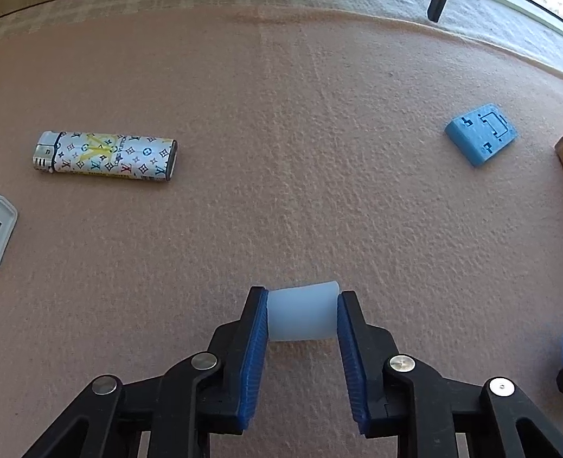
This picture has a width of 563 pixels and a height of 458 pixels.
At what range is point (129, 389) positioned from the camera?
73mm

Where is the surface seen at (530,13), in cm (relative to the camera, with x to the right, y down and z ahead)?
(46.9, -40.3, 39.6)

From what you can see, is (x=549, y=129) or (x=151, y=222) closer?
(x=151, y=222)

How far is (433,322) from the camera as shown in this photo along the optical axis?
5.88 inches

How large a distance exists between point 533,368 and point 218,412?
0.19 m

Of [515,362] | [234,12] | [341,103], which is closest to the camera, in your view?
[515,362]

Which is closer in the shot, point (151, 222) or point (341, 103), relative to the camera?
point (151, 222)

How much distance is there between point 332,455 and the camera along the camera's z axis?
0.12 meters

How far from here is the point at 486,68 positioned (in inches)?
10.14

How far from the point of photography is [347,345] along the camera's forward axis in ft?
0.30

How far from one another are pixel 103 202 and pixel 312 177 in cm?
10.9

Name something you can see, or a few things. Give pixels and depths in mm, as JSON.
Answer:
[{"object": "monogram lighter", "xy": [106, 158], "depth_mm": 148}, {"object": "white cylinder", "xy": [302, 311], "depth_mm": 121}]

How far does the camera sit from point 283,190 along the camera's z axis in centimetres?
16.6

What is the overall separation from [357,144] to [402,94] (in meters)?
0.07

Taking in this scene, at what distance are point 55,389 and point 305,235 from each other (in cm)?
14.1

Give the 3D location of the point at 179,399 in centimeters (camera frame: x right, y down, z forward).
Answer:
(-2.3, 3.8, 6.6)

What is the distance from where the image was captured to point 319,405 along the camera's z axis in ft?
0.42

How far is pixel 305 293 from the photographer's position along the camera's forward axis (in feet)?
0.41
